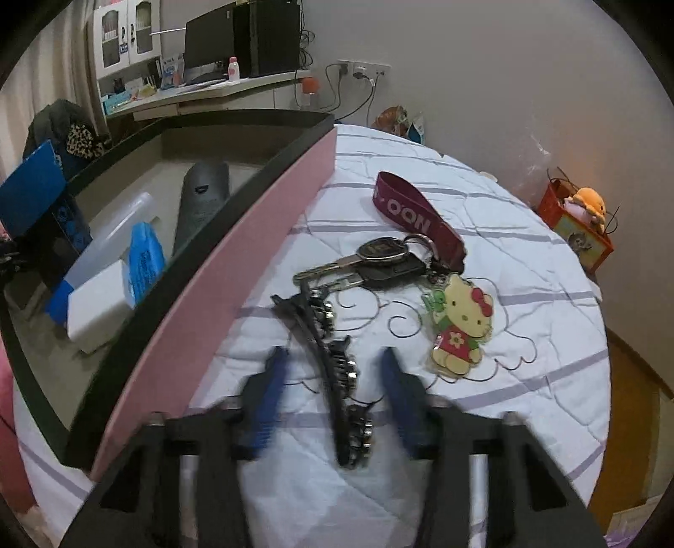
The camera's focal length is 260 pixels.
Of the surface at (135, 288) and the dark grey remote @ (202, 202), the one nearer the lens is the surface at (135, 288).
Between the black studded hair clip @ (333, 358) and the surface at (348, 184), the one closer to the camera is the black studded hair clip @ (333, 358).
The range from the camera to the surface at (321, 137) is 17.7 cm.
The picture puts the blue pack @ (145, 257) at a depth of 13.3 cm.
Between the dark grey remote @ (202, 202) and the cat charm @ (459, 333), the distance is 18.8 cm.
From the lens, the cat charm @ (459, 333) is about 12.4 cm away.
